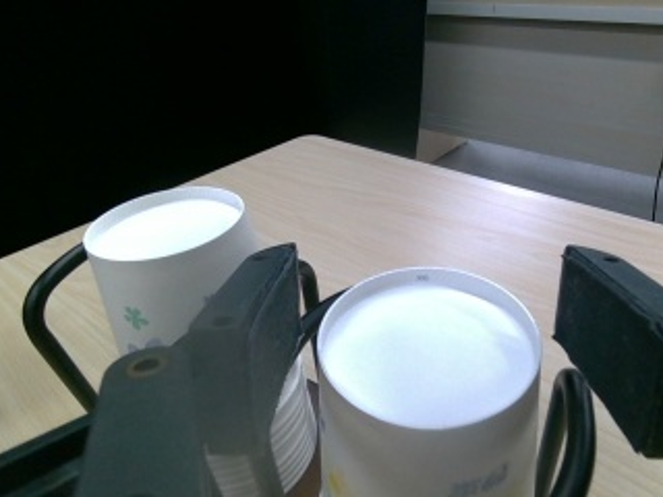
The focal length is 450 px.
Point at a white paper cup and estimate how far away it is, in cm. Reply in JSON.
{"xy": [429, 344], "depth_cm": 9.8}
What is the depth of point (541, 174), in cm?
159.8
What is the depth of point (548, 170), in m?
1.579
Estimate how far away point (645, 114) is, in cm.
129.1
